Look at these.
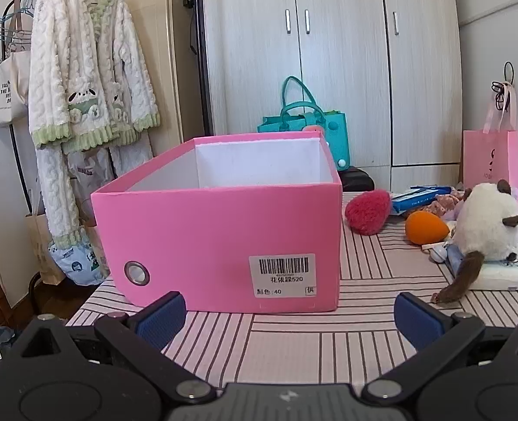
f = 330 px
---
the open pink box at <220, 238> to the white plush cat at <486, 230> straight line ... 9.2 in
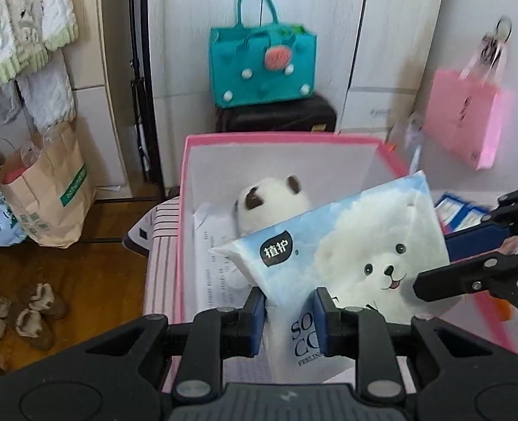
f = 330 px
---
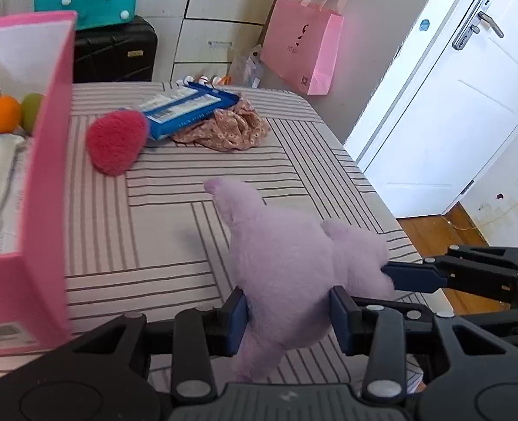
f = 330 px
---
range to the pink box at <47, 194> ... 6.3 in
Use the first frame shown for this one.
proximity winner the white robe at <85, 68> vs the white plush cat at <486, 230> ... The white plush cat
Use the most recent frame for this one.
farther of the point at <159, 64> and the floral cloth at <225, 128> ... The point at <159, 64>
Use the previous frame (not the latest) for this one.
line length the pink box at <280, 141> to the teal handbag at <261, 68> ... 23.7 in
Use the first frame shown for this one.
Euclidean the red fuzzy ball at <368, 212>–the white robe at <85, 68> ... 39.7 in
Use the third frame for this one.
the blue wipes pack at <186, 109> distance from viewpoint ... 12.8 in
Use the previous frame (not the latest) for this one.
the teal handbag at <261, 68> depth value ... 32.6 in
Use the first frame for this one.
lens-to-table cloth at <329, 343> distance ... 8.8 in
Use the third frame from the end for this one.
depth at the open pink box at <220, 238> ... 9.4 in
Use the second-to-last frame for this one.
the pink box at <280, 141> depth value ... 12.5 in
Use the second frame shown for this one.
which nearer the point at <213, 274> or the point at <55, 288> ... The point at <213, 274>
